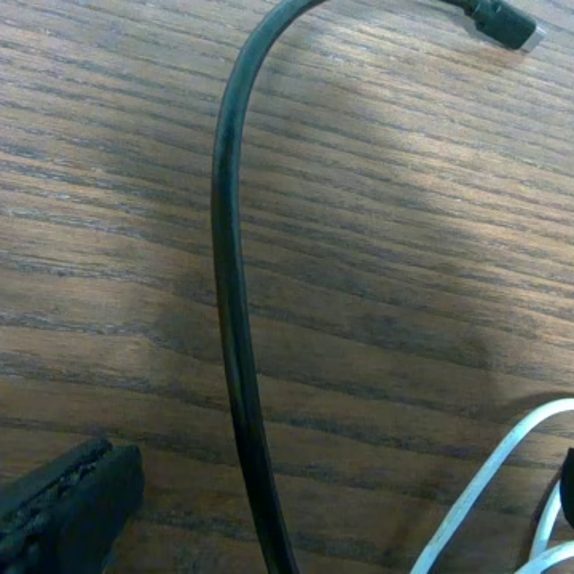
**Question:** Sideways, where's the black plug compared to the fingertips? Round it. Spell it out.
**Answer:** right six centimetres

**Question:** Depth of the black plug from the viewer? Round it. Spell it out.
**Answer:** seventeen centimetres

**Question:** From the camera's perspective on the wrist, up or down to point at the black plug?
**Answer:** up

